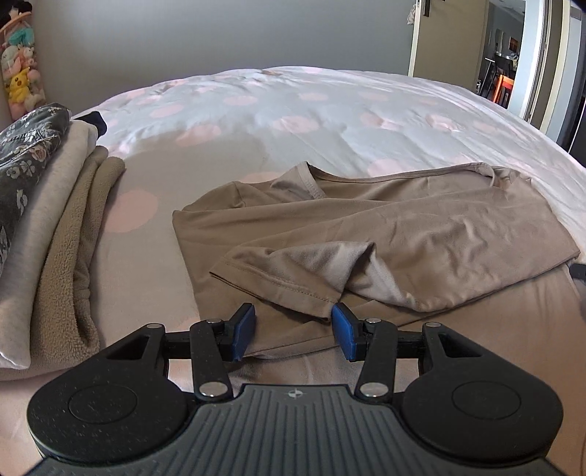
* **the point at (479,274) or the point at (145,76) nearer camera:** the point at (479,274)
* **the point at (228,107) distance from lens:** 457 millimeters
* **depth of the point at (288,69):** 751 millimeters
